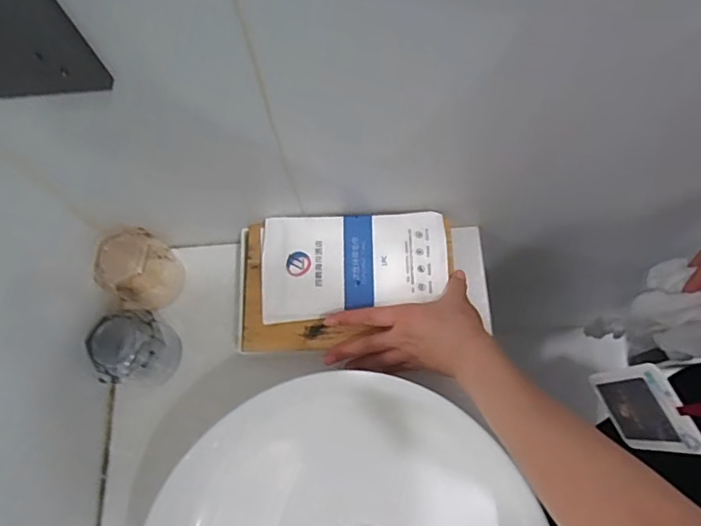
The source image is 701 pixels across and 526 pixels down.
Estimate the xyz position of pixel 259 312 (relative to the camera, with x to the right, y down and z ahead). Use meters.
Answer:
(-0.100, 0.054, 0.576)

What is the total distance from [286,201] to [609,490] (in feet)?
1.291

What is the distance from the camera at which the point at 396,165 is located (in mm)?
490

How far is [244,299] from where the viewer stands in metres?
0.583

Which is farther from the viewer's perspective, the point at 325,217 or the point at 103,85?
the point at 325,217

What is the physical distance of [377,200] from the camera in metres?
0.562

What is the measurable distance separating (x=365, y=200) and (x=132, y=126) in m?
0.241

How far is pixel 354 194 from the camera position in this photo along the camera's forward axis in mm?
548

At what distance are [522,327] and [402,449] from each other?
78.6cm

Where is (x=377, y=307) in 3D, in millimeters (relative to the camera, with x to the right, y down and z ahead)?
(28, 46, 541)

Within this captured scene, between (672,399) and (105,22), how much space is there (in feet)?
1.483

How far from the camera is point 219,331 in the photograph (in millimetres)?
623

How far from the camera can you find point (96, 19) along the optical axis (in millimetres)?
319

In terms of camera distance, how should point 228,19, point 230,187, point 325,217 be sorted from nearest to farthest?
point 228,19 < point 230,187 < point 325,217

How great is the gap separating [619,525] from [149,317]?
0.464 m

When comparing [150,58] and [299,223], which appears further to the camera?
[299,223]

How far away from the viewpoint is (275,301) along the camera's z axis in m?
0.565

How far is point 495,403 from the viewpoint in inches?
15.75

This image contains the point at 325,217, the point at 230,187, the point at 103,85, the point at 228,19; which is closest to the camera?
the point at 228,19

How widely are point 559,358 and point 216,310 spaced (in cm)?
92.1

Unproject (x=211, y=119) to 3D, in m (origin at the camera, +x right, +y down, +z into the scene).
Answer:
(-0.112, -0.115, 0.420)

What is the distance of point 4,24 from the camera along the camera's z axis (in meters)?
0.309

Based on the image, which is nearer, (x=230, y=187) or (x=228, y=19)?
(x=228, y=19)
